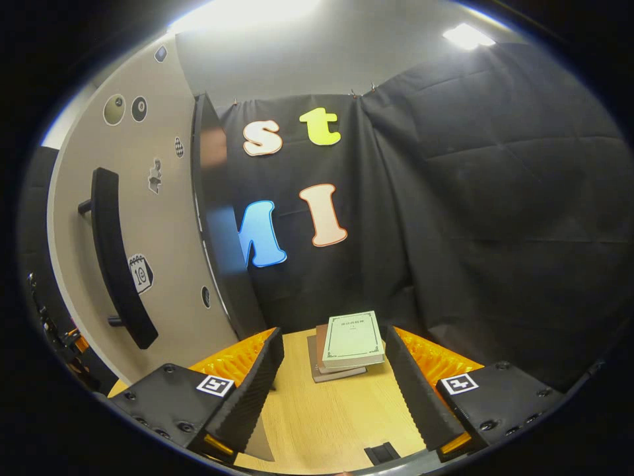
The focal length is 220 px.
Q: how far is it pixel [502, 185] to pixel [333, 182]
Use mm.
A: 643
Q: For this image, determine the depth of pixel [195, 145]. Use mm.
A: 333
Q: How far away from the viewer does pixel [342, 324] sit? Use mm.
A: 605
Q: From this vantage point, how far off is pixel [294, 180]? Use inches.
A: 32.5
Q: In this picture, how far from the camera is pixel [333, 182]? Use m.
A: 0.846
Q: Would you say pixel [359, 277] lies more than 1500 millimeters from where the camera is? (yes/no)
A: No
